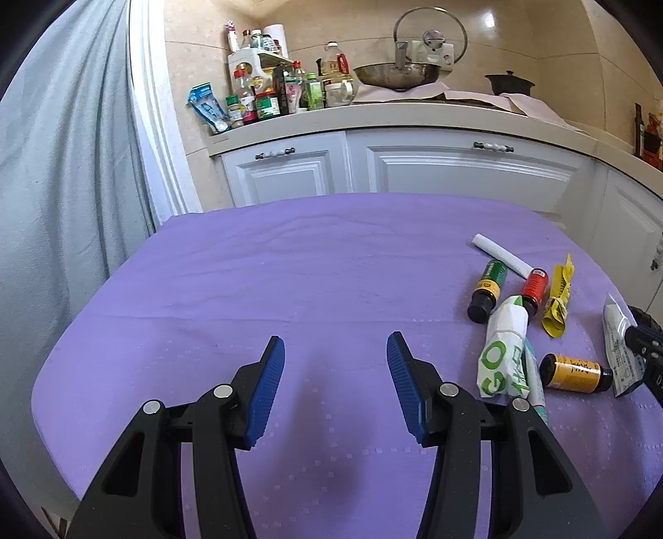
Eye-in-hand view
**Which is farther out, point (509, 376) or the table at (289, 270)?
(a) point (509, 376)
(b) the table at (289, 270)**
b

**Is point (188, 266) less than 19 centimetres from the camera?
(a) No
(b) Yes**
a

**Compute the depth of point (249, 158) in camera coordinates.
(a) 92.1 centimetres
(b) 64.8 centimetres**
b

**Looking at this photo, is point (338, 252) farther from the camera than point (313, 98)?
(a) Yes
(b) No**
b

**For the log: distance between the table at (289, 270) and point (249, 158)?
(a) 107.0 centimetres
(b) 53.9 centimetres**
b

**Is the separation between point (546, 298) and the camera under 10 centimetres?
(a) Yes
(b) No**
b

